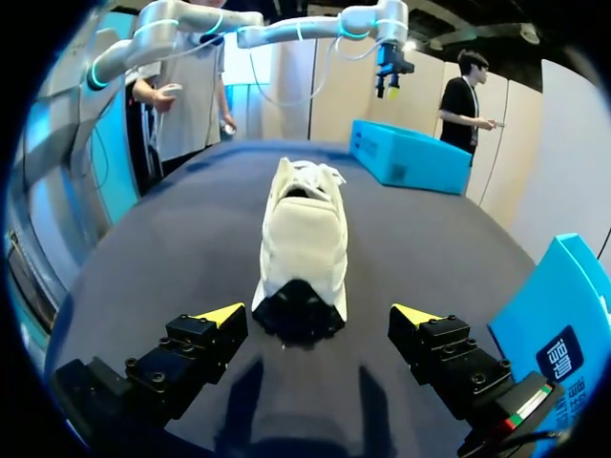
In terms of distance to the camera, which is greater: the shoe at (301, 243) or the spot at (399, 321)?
the shoe at (301, 243)

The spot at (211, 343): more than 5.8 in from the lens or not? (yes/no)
no

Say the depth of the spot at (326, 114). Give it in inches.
65.7 in

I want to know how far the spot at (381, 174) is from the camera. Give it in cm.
49.4 cm

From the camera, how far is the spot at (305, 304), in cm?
12.6 cm

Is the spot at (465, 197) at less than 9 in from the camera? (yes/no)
no

